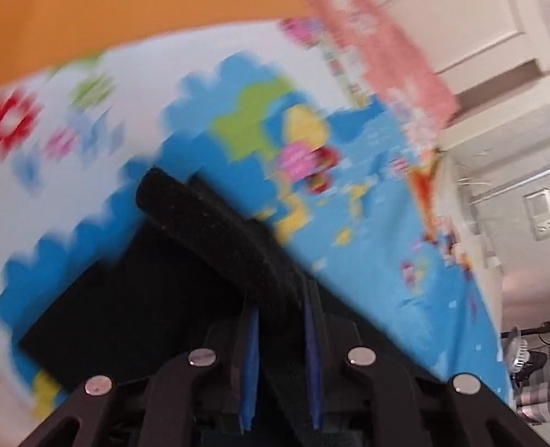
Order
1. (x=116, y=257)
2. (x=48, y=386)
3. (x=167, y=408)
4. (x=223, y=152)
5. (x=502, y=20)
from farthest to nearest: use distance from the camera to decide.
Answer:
(x=502, y=20)
(x=223, y=152)
(x=116, y=257)
(x=48, y=386)
(x=167, y=408)

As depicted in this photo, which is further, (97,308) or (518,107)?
(518,107)

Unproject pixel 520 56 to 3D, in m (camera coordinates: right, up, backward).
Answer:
(0.597, 0.402, -0.594)

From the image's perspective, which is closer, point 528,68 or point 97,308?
point 97,308

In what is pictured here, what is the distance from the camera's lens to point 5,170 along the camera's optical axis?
0.471 feet

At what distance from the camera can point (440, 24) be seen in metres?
0.66

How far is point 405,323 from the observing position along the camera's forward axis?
364mm

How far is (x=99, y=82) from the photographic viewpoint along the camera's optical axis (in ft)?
0.64

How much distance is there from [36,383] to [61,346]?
1.04 inches

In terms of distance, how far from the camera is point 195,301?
0.20 m

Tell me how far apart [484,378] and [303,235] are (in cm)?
52.7

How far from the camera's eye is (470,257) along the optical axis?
0.73 meters

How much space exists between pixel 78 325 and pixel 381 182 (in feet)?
1.27

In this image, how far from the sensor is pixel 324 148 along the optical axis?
366 millimetres

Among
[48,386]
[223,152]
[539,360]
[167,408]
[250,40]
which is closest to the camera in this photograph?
[167,408]

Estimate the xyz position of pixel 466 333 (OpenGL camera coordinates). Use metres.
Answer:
(0.325, -0.191, -0.497)

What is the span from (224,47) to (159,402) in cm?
31.2

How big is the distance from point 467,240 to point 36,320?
0.84 metres

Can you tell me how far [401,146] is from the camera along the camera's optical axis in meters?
0.52

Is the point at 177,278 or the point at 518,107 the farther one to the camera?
the point at 518,107

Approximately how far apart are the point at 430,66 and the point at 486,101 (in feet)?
0.60

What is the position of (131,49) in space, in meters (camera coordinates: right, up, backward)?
(-0.111, 0.132, -0.220)

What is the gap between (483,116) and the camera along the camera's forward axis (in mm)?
718
